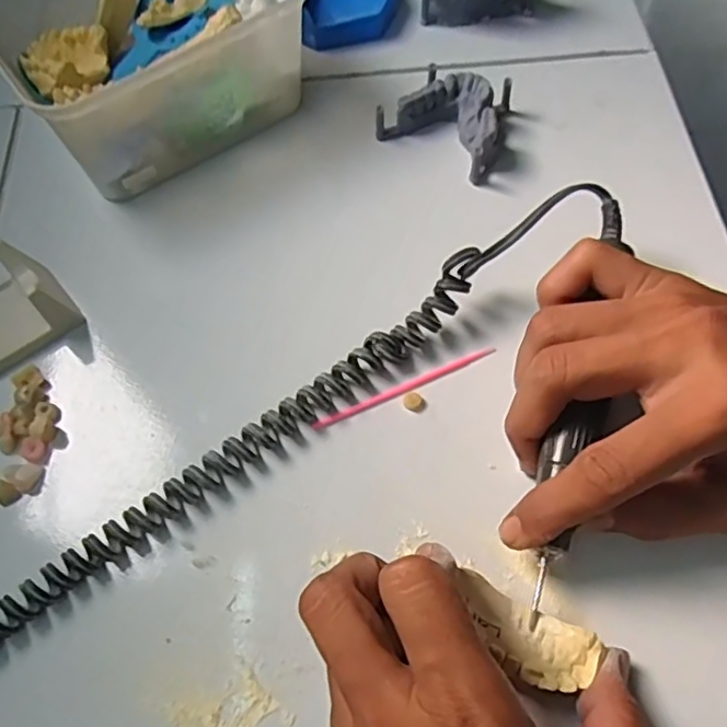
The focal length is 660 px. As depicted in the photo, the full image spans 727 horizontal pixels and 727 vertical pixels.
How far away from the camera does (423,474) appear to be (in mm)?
297

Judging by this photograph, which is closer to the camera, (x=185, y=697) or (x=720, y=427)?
(x=720, y=427)

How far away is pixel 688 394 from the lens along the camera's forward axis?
9.15 inches

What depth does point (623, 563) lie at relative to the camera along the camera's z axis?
0.895 feet

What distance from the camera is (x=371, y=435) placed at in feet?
1.009

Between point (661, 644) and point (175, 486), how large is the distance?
8.39 inches

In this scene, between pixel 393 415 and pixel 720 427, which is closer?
pixel 720 427

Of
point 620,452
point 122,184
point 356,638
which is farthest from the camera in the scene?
point 122,184

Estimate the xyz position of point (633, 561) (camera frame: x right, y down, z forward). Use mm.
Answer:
(115, 84, 273)

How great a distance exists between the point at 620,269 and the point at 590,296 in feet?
0.055

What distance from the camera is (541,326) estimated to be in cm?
27.4

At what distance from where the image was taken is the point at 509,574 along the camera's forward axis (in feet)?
0.893

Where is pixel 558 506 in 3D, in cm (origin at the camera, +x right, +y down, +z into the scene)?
(7.2, 5.3, 23.9)

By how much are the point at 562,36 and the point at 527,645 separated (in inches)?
14.90

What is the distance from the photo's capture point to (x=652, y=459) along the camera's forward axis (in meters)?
0.227

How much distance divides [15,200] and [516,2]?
0.333 meters

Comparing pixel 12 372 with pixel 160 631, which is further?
pixel 12 372

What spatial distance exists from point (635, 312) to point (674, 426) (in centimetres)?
5.4

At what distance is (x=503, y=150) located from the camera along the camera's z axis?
0.390m

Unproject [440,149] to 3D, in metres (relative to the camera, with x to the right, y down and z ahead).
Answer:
(0.045, -0.123, 0.398)

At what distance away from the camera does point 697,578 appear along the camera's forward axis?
0.881 ft

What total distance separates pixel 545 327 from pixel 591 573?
0.344 feet

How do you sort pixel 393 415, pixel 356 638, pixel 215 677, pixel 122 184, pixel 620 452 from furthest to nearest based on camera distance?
pixel 122 184 > pixel 393 415 > pixel 215 677 > pixel 620 452 > pixel 356 638
